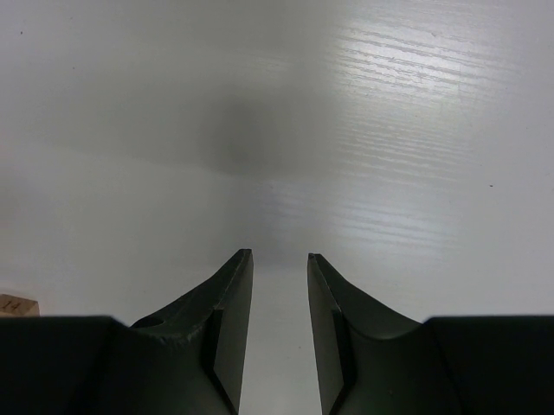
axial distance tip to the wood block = 2.1 cm
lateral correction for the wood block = left
